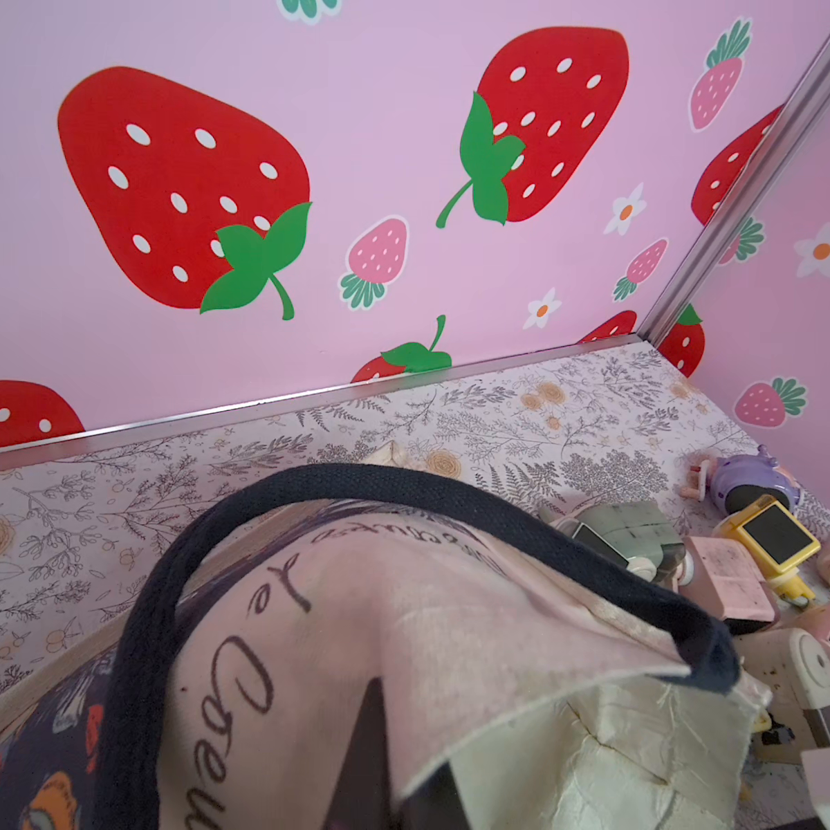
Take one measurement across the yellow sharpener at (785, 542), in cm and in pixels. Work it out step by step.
Actual size ≈ 5.3 cm
Edge pixels: (759, 568), (802, 526)
Apparent size = √((802 − 759)² + (568 − 526)²) = 60 px
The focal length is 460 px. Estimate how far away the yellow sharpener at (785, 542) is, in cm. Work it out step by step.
Depth = focal length × actual size ÷ apparent size = 460 × 5.3 ÷ 60 = 40.6 cm
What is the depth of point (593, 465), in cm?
54.0
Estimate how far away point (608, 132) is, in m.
0.481
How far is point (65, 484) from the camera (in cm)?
40.4
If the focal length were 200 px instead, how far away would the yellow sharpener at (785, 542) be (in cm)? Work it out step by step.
Depth = focal length × actual size ÷ apparent size = 200 × 5.3 ÷ 60 = 17.7 cm
